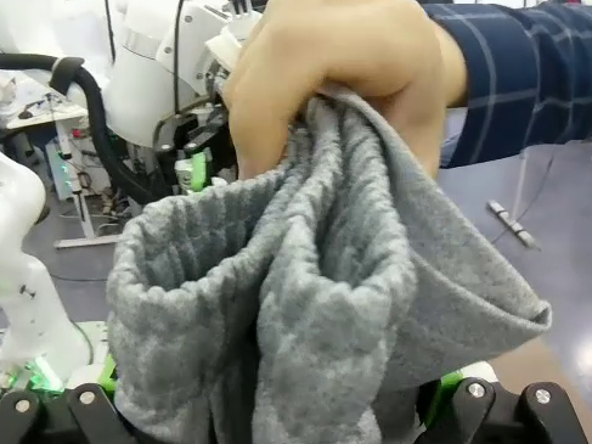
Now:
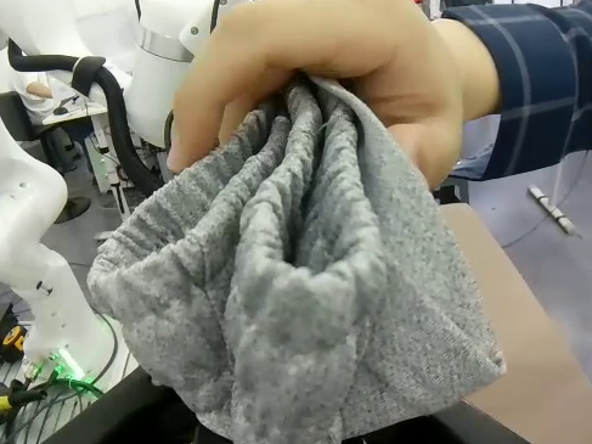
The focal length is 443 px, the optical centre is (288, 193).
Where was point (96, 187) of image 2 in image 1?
[55, 195]
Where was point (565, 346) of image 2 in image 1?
[544, 348]
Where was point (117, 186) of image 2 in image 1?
[78, 194]
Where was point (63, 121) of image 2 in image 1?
[27, 125]
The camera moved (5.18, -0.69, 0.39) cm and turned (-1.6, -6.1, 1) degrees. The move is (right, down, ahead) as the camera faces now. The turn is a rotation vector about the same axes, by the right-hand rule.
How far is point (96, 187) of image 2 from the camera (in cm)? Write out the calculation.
In image 1: (55, 195)
Lens distortion: too large to triangulate
Depth by eye ≈ 323.1 cm
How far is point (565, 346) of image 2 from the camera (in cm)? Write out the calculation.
In image 1: (544, 348)
Lens distortion: too large to triangulate
Depth by eye ≈ 52.1 cm
